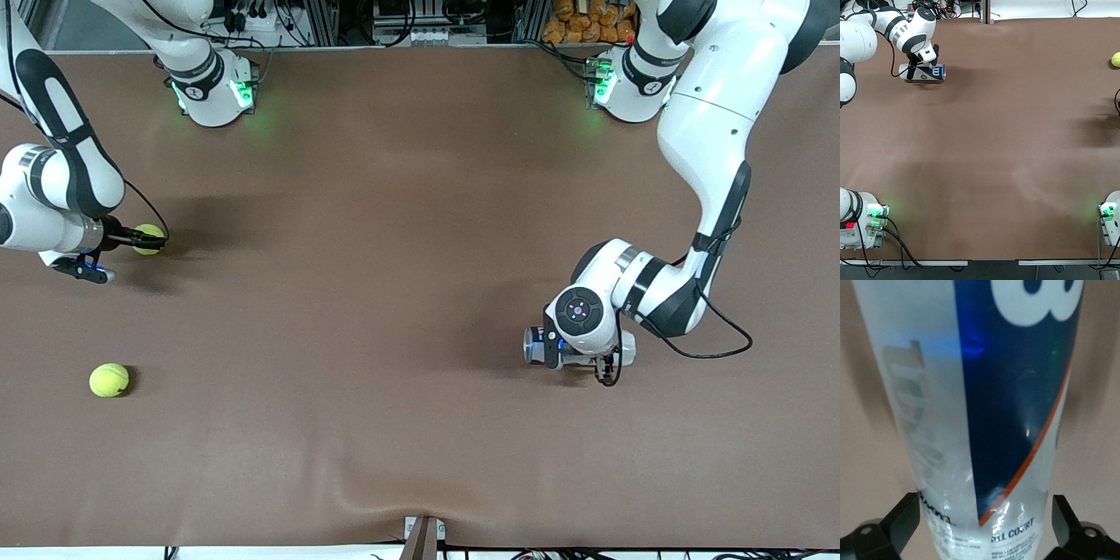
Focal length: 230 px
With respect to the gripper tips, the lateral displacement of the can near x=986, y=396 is 0.7 cm to the right.
